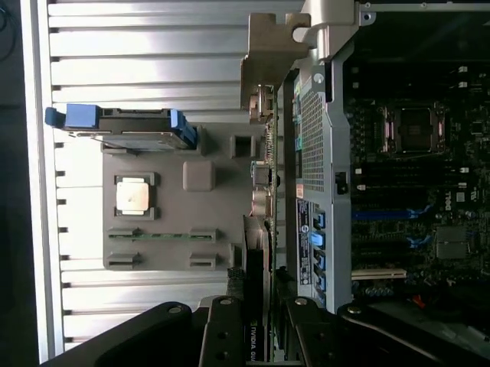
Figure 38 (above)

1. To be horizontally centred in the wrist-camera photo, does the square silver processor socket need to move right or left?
right
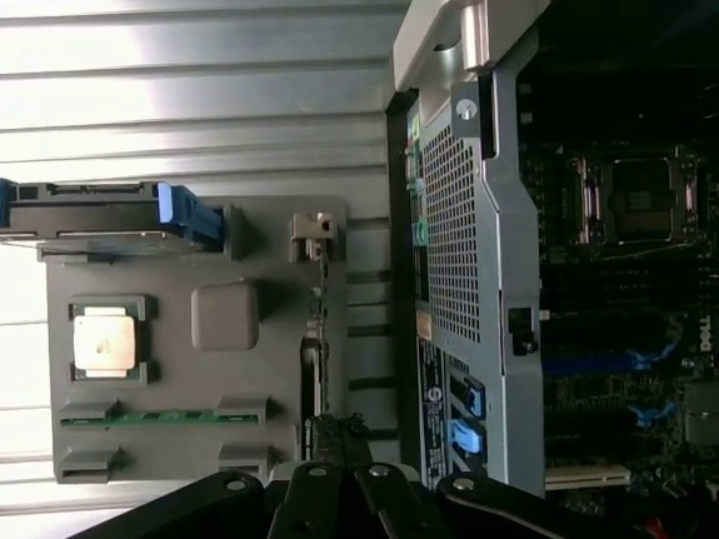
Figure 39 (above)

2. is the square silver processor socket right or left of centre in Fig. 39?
left
